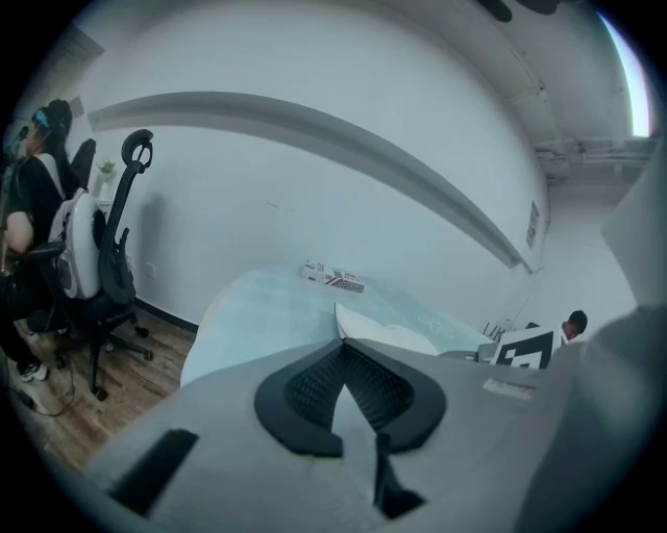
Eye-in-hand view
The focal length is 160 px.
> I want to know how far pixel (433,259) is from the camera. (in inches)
41.8 inches
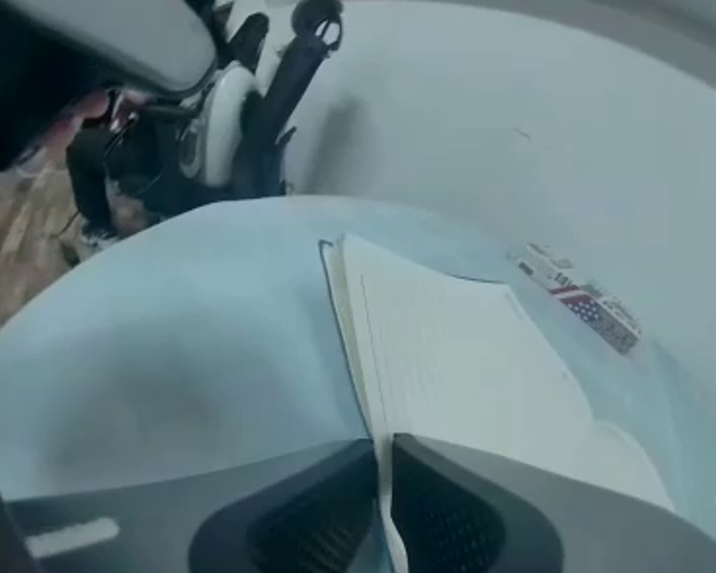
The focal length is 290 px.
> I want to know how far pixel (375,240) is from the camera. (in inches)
13.8 inches
